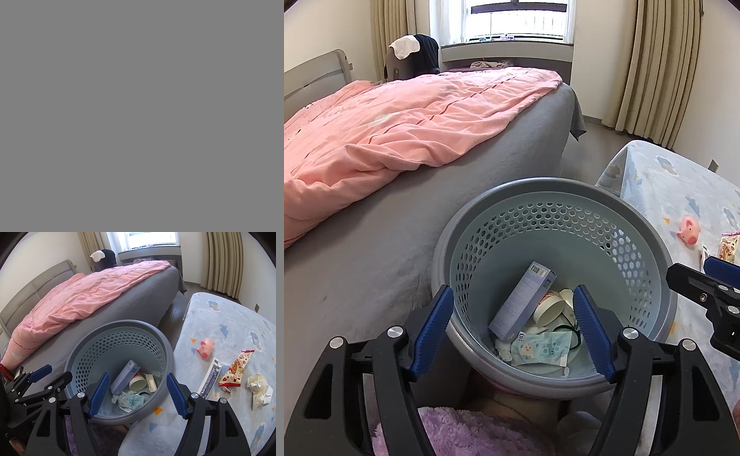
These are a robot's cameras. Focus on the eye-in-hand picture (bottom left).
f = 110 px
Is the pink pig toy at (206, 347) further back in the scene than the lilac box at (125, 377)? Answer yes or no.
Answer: no
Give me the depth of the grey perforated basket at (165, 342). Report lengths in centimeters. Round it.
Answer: about 21 centimeters
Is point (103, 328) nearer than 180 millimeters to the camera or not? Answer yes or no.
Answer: no
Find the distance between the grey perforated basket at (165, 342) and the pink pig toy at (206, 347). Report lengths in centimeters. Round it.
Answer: about 9 centimeters
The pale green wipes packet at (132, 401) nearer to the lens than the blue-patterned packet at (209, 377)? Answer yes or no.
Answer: no
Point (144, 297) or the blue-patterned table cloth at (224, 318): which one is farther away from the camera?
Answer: point (144, 297)
